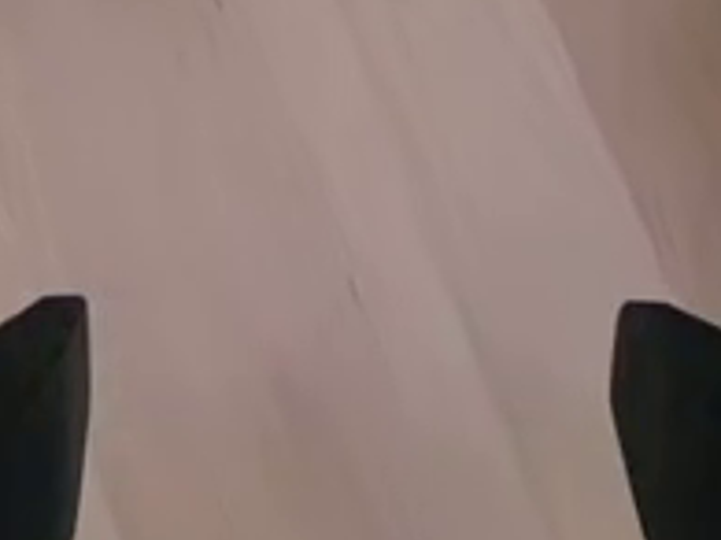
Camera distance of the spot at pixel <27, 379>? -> 0.085 m
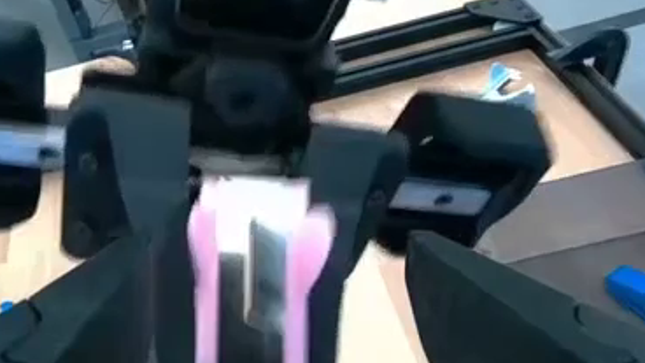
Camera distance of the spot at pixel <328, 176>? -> 0.148 m
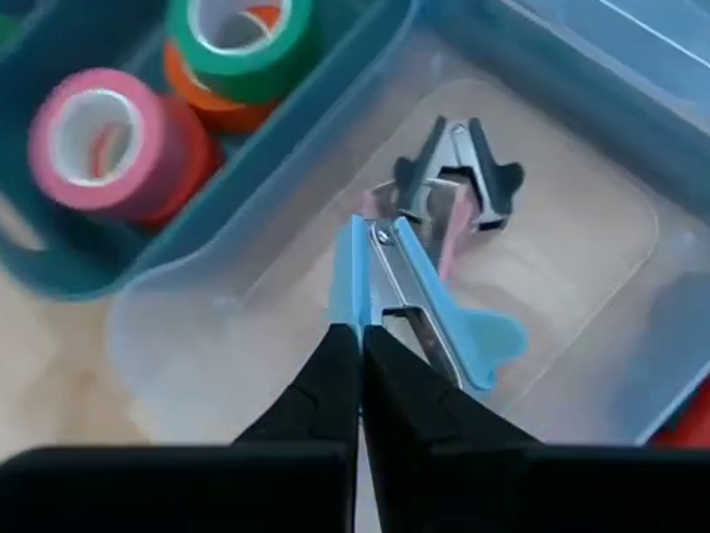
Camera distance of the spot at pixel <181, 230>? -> 0.156 m
